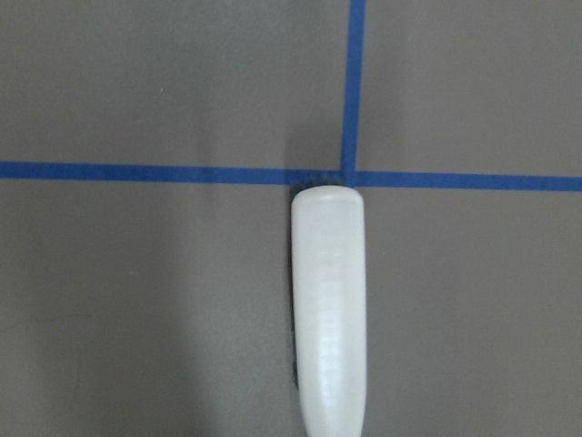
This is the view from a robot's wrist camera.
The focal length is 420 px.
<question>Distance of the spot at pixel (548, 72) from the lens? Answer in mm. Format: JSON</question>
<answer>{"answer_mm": 272}</answer>
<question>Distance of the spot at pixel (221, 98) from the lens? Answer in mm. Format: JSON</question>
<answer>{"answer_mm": 254}</answer>
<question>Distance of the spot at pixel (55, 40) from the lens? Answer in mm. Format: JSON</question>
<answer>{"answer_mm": 240}</answer>
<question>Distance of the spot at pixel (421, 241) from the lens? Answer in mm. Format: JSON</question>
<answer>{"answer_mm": 280}</answer>
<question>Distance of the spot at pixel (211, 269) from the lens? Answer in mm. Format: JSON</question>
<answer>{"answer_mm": 268}</answer>
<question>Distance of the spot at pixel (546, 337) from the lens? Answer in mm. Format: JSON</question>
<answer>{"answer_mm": 299}</answer>
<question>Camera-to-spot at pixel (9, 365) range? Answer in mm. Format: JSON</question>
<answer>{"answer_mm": 263}</answer>
